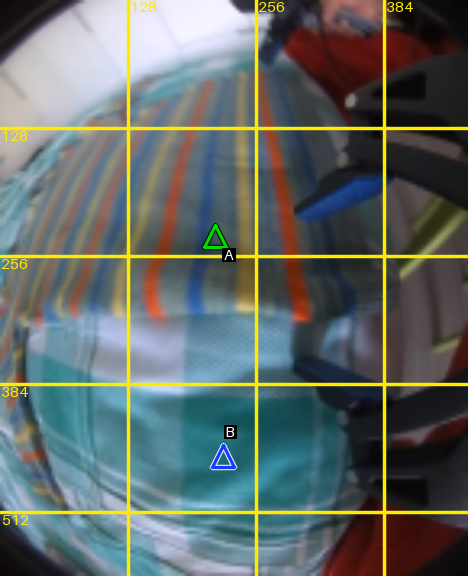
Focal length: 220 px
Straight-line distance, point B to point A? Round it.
Around 0.12m

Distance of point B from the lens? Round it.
Around 0.09m

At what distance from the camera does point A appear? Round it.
Around 0.13m

